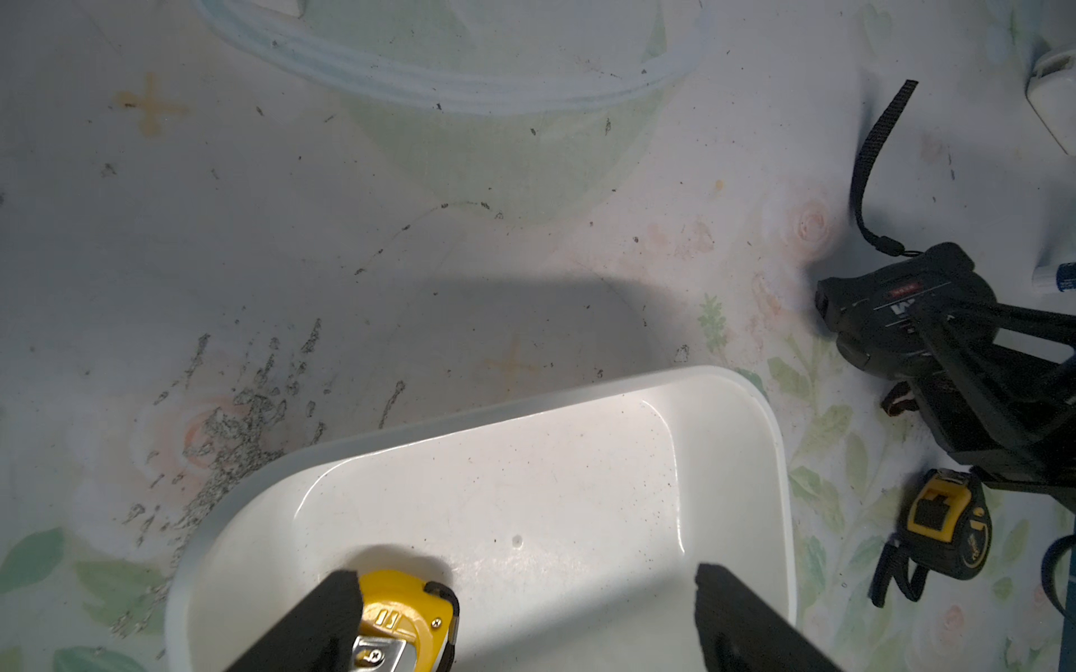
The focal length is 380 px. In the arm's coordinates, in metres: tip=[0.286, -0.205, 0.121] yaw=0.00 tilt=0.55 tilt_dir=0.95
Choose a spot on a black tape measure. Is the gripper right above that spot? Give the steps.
Black tape measure: pixel (943, 535)
Spot straight below the gripper: (456, 458)
Gap right in the image ≈ 0.364 m
Gap up in the image ≈ -0.080 m
Image right, in the arm's axes = (cos(yaw), sin(yaw)) = (cos(0.00), sin(0.00)) = (1.000, 0.000)
Image up, in the arm's axes = (-sin(yaw), cos(yaw)) = (0.000, 1.000)
Move = gap right * image right + gap up * image up = 0.364 * (1.000, 0.000) + (-0.080) * (0.000, 1.000) = (0.364, -0.080) m
New position = tip + move = (0.286, -0.205) + (0.364, -0.080) = (0.650, -0.285) m
Distance to move = sqrt(0.364^2 + (-0.080)^2) = 0.373 m
Lined up (within 0.02 m)? 0.373 >= 0.02, so no
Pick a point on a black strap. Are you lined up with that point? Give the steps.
Black strap: pixel (887, 246)
Spot straight below the gripper: (456, 458)
Gap right in the image ≈ 0.323 m
Gap up in the image ≈ 0.125 m
Image right, in the arm's axes = (cos(yaw), sin(yaw)) = (cos(0.00), sin(0.00)) = (1.000, 0.000)
Image up, in the arm's axes = (-sin(yaw), cos(yaw)) = (0.000, 1.000)
Move = gap right * image right + gap up * image up = 0.323 * (1.000, 0.000) + 0.125 * (0.000, 1.000) = (0.323, 0.125) m
New position = tip + move = (0.286, -0.205) + (0.323, 0.125) = (0.609, -0.080) m
Distance to move = sqrt(0.323^2 + 0.125^2) = 0.346 m
Lined up (within 0.02 m)? 0.346 >= 0.02, so no
